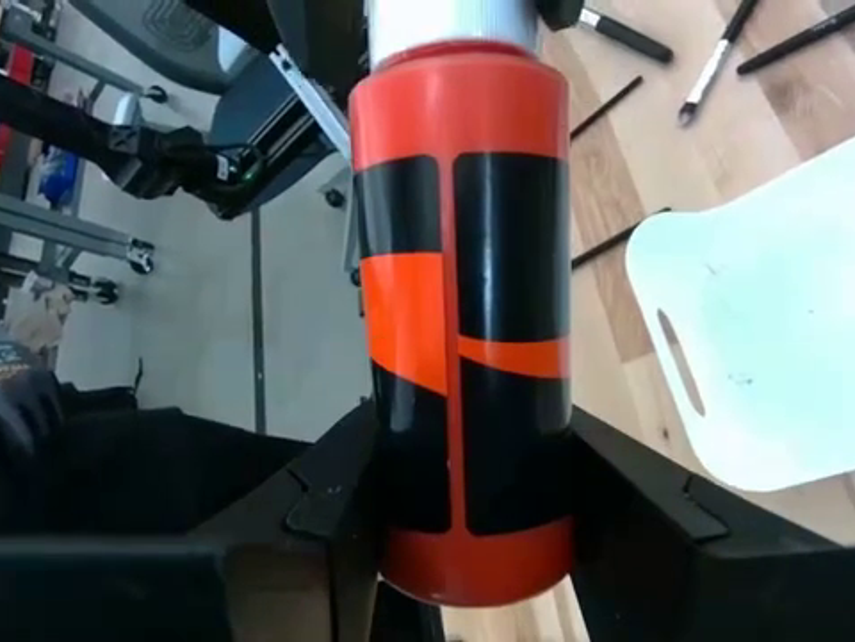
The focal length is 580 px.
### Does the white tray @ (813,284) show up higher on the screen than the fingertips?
yes

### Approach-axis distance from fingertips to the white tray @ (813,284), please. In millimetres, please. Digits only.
197

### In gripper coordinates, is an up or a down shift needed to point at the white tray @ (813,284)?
down

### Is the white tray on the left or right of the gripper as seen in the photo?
right

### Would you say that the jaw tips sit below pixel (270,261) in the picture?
yes

